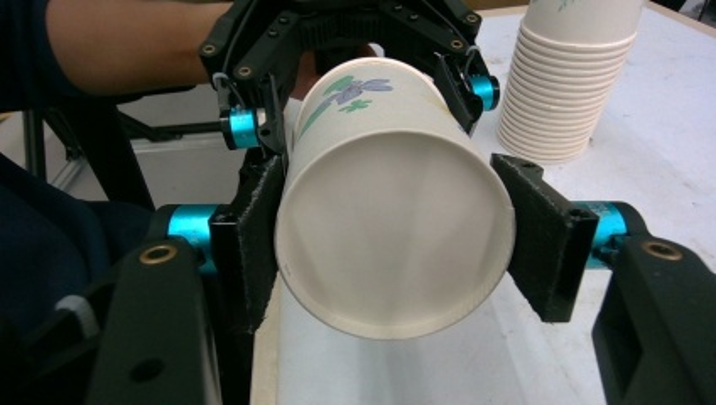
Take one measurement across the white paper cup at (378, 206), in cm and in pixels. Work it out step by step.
Physical span ≈ 5.0 cm
Opposite edges: (282, 274), (470, 143)
Span in the image = √((470 − 282)² + (274 − 143)²) = 229 px
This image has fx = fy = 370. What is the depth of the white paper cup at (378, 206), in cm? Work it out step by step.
Distance = focal length × physical span ÷ span in the image = 370 × 5.0 ÷ 229 = 8.1 cm
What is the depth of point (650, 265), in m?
0.060
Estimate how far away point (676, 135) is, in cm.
30.5
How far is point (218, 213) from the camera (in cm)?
7.1
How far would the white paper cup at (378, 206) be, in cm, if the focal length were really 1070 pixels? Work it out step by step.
Distance = focal length × physical span ÷ span in the image = 1070 × 5.0 ÷ 229 = 23.4 cm
